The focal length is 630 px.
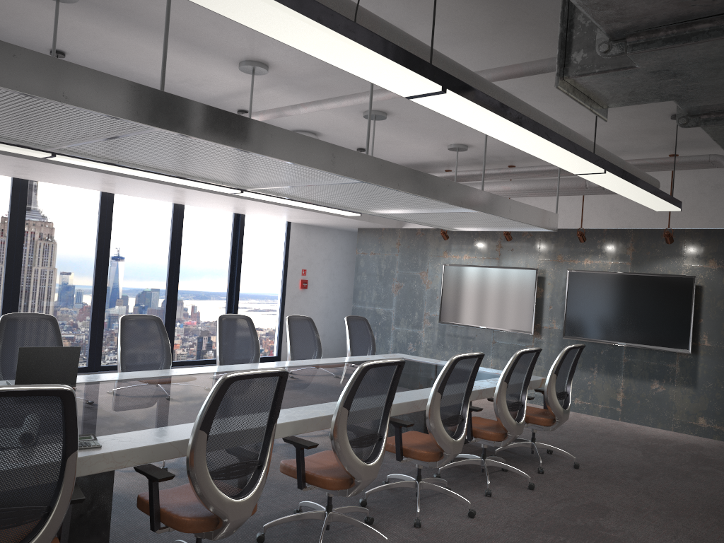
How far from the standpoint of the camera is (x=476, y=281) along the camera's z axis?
961 cm

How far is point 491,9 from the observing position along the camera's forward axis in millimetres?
3923

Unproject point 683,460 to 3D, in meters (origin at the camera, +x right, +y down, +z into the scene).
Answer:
(3.29, 1.94, 6.42)

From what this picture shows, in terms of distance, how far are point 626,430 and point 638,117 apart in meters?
3.88

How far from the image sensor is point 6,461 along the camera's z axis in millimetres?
2267

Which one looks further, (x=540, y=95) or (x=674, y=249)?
(x=674, y=249)

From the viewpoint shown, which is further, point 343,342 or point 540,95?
point 343,342

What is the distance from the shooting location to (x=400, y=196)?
516 centimetres

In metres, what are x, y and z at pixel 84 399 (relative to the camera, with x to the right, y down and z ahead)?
(-1.70, 0.79, 3.84)

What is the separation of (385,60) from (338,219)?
7.60 meters

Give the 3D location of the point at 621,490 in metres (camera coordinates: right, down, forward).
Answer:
(2.18, 1.84, 5.27)

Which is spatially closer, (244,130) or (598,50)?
(598,50)

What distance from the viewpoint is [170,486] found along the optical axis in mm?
4565

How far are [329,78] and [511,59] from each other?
5.30 ft

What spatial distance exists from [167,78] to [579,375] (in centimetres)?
642

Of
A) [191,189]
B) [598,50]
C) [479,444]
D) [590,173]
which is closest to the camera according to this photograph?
[598,50]

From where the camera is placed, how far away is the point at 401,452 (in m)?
4.36

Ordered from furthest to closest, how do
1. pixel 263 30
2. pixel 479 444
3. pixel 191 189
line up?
pixel 191 189 > pixel 479 444 > pixel 263 30

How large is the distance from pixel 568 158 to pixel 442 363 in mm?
3523

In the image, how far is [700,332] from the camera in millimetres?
7692

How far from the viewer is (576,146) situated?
388 cm

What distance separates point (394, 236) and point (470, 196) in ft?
17.7

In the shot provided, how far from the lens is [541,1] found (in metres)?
3.77
